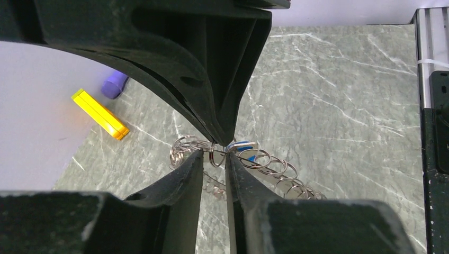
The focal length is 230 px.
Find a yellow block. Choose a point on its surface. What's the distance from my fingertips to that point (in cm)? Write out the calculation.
Where the fingertips would meet: pixel (214, 155), depth ≈ 14.9 cm
Yellow block: pixel (91, 106), depth ≈ 52.2 cm
Ahead = object depth - fingertip depth = 52.2 - 14.9 = 37.3 cm
Right of the fingertips ≈ -29.9 cm
Down from the fingertips ≈ -6.9 cm
Total distance = √(ahead² + right² + down²) = √(37.3² + (-29.9)² + (-6.9)²) = 48.3 cm
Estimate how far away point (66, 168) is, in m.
0.55
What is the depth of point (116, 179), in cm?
49.5
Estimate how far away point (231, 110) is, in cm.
13.1
